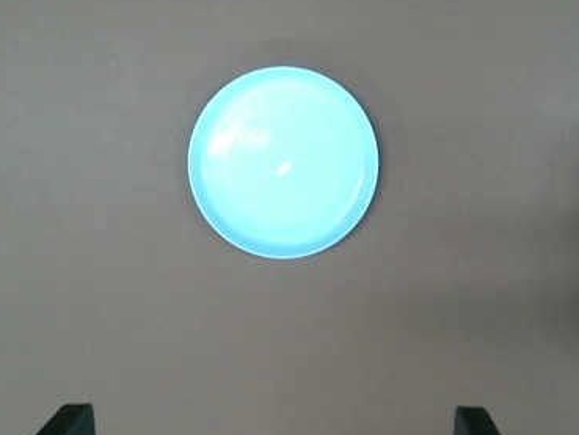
<question>What's the depth to pixel (339, 197)? Report lengths in m. No need to be exact.</question>
<answer>Around 0.60 m</answer>
<question>Is the separation between pixel (421, 44) and the camera under 0.4 m?</question>
<answer>No</answer>
<question>Quick one: depth of pixel (333, 200)? Report lengths in m. No need to be exact.</question>
<answer>Around 0.60 m</answer>
<question>Depth reading at pixel (275, 263)? Report lengths in m. No need to be exact.</question>
<answer>Around 0.62 m</answer>
<question>Please determine how far apart pixel (173, 113) and pixel (275, 263) are. Report lengths in m. No need to be exact.</question>
<answer>Around 0.18 m</answer>
<question>If you stretched a string from pixel (433, 325) straight to pixel (421, 44), how long would it be? Report lengths in m. No need to be exact.</question>
<answer>Around 0.28 m</answer>
<question>does pixel (433, 325) exceed 0.4 m in distance from the camera</question>
<answer>Yes</answer>
<question>depth from camera for pixel (173, 113)
Report lengths in m. No need to be exact.</question>
<answer>Around 0.61 m</answer>
